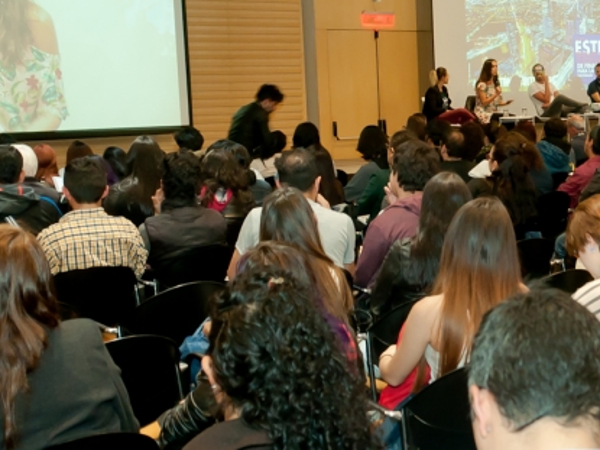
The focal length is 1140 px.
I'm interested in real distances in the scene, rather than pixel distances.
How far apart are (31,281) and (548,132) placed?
671 cm

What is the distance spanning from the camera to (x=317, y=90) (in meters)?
13.9

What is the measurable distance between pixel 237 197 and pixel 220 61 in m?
7.19

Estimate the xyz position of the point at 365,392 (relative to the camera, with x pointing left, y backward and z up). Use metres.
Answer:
(-0.11, -2.01, -0.29)

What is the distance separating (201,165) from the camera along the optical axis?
5.60 metres

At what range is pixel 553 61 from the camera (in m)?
14.8

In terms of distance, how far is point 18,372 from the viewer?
2519mm

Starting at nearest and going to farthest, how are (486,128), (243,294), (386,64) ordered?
(243,294) → (486,128) → (386,64)

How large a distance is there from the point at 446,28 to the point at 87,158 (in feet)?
31.5

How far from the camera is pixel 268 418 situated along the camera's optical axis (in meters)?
1.83

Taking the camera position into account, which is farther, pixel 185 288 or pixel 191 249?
pixel 191 249

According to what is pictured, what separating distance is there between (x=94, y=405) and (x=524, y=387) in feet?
4.46

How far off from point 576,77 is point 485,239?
12556 millimetres

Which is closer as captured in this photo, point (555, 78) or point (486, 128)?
point (486, 128)

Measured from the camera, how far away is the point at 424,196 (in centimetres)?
424

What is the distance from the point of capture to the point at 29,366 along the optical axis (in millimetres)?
2554

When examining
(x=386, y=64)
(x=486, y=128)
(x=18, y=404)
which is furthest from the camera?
(x=386, y=64)

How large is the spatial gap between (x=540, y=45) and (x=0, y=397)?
42.9ft

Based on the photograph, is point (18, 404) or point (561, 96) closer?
point (18, 404)

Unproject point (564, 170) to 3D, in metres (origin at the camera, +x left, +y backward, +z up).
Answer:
(-1.86, -7.89, 0.39)

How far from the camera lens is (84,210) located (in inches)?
192

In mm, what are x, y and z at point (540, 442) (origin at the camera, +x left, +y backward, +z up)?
(-324, -1514, -296)

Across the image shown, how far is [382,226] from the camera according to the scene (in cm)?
487
